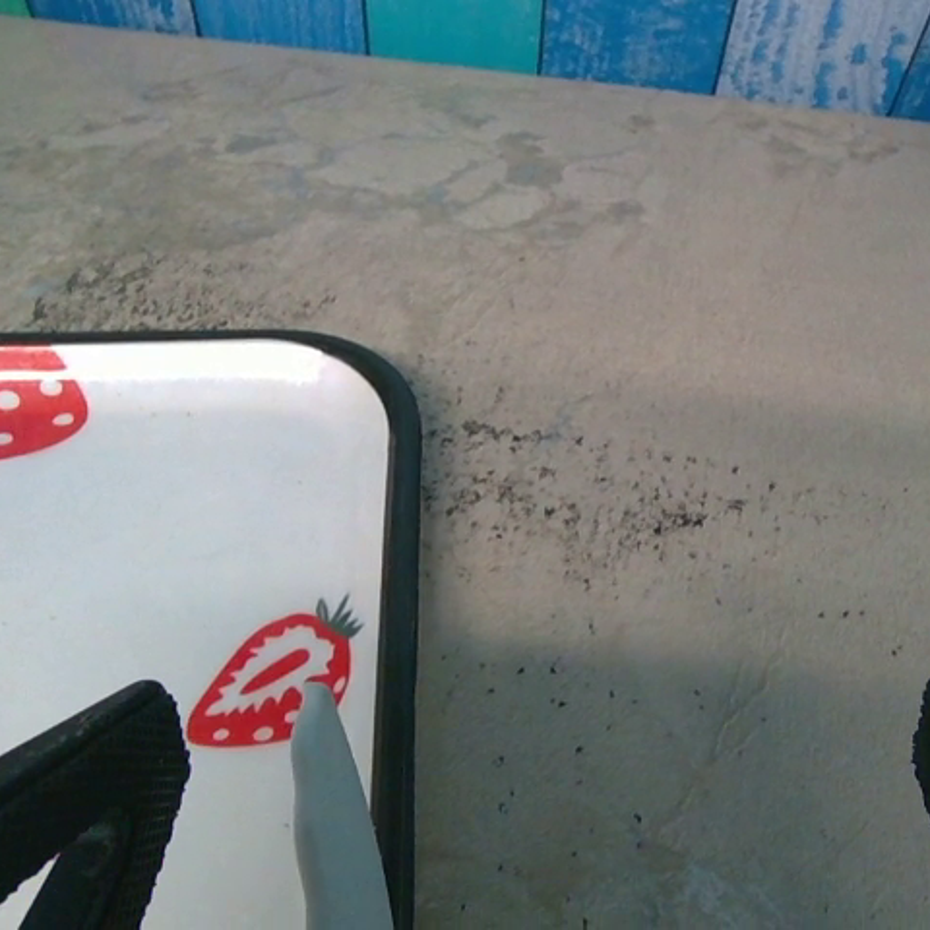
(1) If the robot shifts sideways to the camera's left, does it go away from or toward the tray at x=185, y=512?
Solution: toward
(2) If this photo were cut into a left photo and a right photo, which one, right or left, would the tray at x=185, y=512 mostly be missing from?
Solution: right
